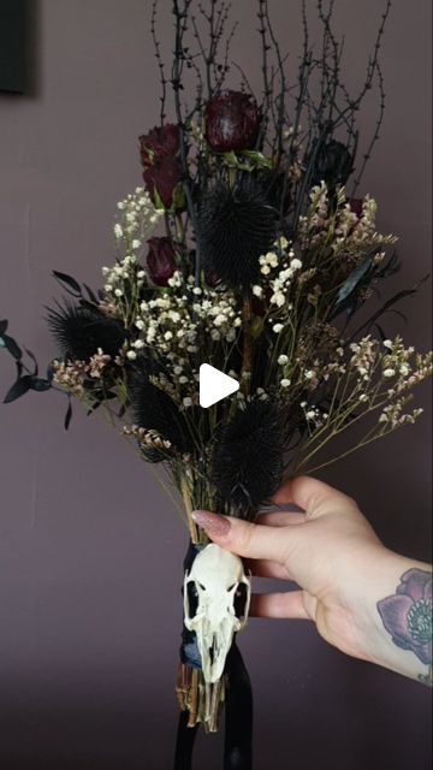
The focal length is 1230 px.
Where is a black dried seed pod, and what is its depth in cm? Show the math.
Location: (249, 456)
Edge pixels: (237, 508), (262, 401)
Size in the image = √((262 - 237)² + (508 - 401)²) = 110 px
Actual size ≈ 6.3 cm
Distance from the camera = focal length × actual size / size in the image = 1230 × 6.3 / 110 = 70.4 cm
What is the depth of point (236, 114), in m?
0.69
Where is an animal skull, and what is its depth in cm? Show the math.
Location: (215, 605)
Edge pixels: (211, 682), (218, 545)
Size in the image = √((218 - 211)² + (682 - 545)²) = 137 px
Actual size ≈ 8.2 cm
Distance from the camera = focal length × actual size / size in the image = 1230 × 8.2 / 137 = 73.6 cm
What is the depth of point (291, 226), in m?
0.73
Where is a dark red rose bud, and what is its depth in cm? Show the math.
Location: (232, 122)
Edge pixels: (224, 152), (239, 92)
Size in the image = √((239 - 224)² + (152 - 92)²) = 62 px
Actual size ≈ 3.5 cm
Distance from the camera = focal length × actual size / size in the image = 1230 × 3.5 / 62 = 69.4 cm
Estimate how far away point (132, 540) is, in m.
0.92
